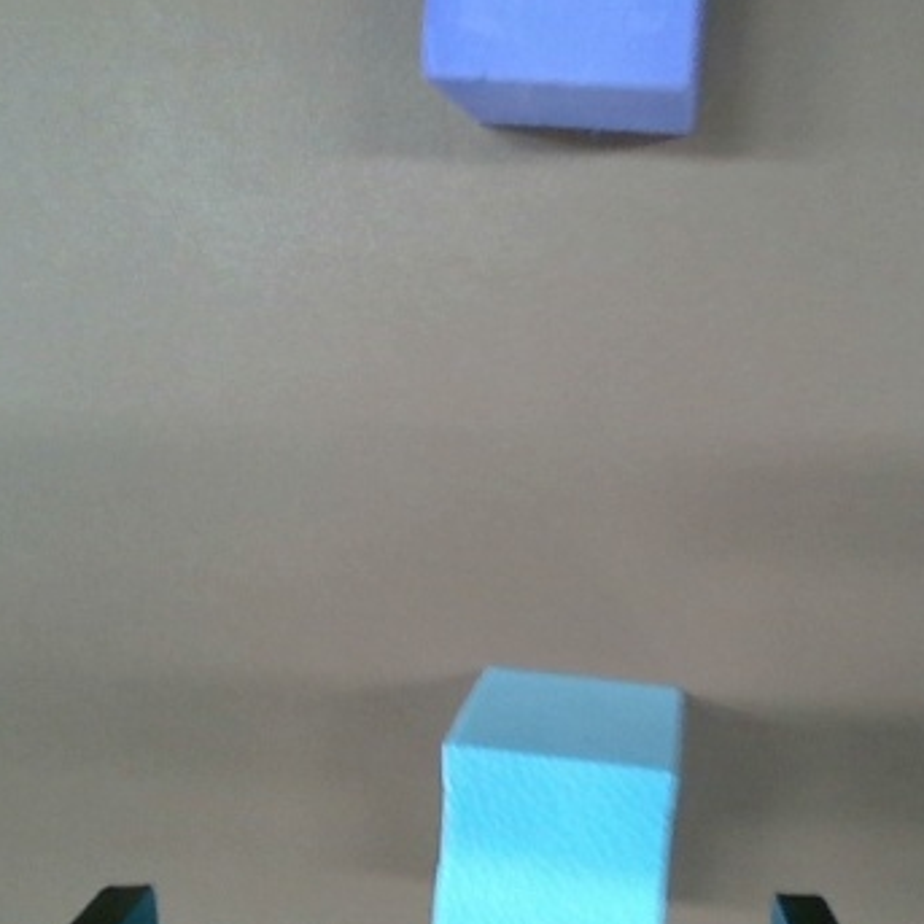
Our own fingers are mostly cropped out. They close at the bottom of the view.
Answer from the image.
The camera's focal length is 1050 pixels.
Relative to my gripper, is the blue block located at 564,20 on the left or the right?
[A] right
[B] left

A

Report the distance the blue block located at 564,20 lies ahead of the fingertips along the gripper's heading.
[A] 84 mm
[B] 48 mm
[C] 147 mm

A

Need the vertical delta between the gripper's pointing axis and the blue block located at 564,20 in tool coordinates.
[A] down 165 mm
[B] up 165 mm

B

